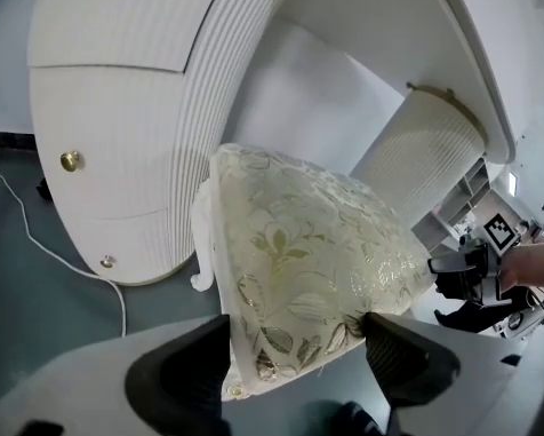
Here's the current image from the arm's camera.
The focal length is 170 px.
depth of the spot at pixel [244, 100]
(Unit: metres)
0.42
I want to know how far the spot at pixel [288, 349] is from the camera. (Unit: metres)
0.08
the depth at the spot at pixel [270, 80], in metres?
0.39
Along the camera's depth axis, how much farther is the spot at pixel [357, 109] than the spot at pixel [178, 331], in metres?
0.36
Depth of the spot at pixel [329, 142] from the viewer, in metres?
0.52
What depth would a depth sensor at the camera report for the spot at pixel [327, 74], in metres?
0.37
